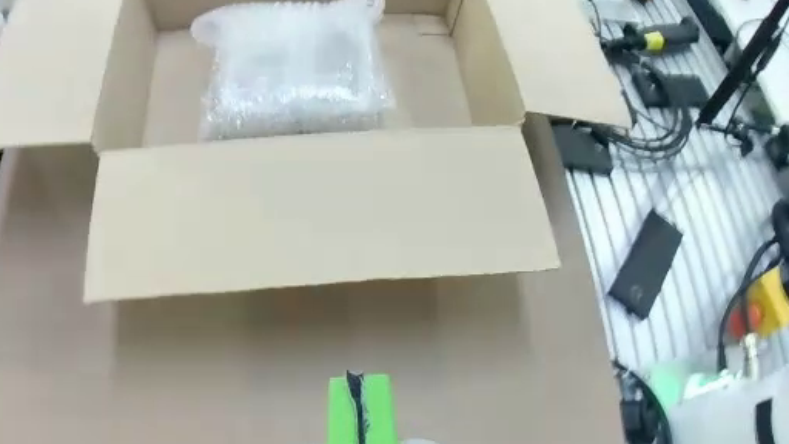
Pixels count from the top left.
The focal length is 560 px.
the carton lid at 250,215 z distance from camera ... 39.3 cm
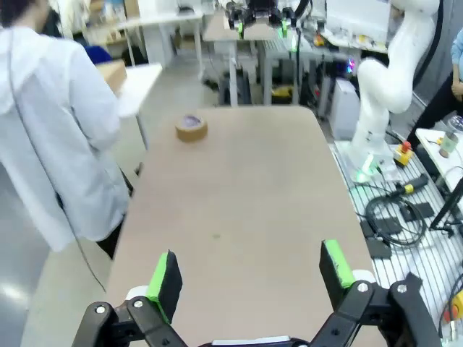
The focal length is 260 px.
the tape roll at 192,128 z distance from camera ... 83.3 cm
